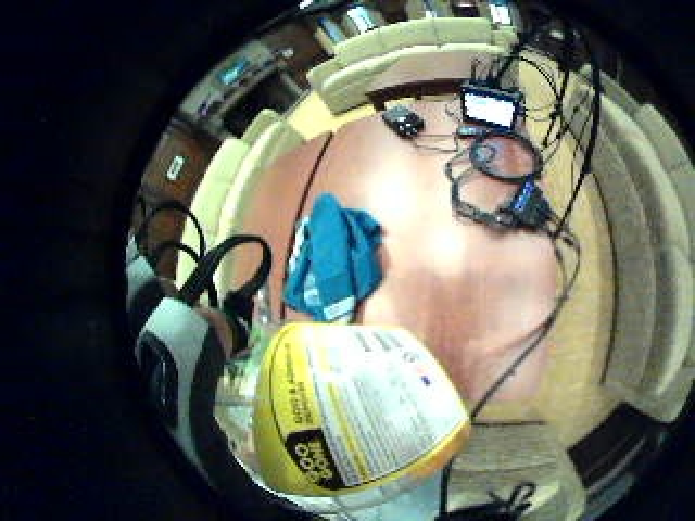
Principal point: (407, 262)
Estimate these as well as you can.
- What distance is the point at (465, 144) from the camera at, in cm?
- 33.2cm
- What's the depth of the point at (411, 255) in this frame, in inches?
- 12.3in
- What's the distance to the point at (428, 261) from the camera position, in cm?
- 30.1cm
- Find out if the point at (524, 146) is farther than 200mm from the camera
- yes
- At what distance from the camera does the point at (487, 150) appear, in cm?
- 31.3cm
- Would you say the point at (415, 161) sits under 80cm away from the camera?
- yes
